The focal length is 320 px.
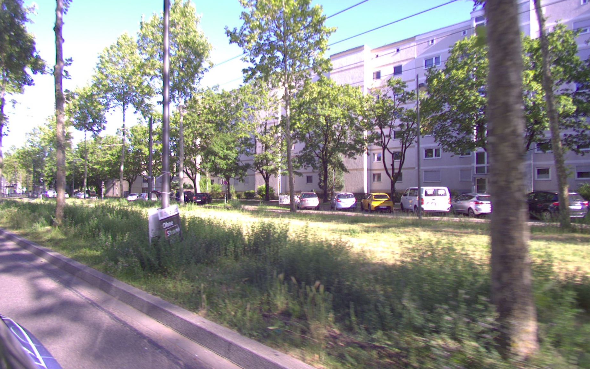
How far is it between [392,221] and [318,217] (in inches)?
138

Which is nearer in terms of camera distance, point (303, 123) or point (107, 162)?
point (303, 123)

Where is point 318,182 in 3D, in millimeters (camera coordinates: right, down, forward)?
(3099, -263, 42916)

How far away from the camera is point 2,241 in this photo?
940 cm

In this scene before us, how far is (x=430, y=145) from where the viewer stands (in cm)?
3984

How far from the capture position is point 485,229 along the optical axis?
10.2 metres

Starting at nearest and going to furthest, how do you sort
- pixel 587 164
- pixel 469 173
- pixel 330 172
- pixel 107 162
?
pixel 587 164, pixel 469 173, pixel 330 172, pixel 107 162

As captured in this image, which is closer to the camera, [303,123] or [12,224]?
[12,224]

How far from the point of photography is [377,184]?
43.9 meters

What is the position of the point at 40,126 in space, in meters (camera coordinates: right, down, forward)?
(-48.47, -10.79, 59.59)

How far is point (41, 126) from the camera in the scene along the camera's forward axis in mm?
58292

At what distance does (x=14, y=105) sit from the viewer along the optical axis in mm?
28169

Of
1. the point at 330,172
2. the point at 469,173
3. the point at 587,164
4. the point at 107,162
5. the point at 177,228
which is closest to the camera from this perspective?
the point at 177,228

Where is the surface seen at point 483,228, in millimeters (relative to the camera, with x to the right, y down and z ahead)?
(5995, 1353, 10400)

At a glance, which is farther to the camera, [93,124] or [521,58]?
[93,124]

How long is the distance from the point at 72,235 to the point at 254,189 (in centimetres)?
4994

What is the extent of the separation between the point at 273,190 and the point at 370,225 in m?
38.5

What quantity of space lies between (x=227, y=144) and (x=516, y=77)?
35280mm

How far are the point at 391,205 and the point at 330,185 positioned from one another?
18.5 metres

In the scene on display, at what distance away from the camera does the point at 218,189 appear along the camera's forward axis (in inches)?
2292

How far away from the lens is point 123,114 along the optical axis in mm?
34662

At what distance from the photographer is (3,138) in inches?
719

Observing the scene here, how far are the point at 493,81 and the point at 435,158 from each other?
4015 cm
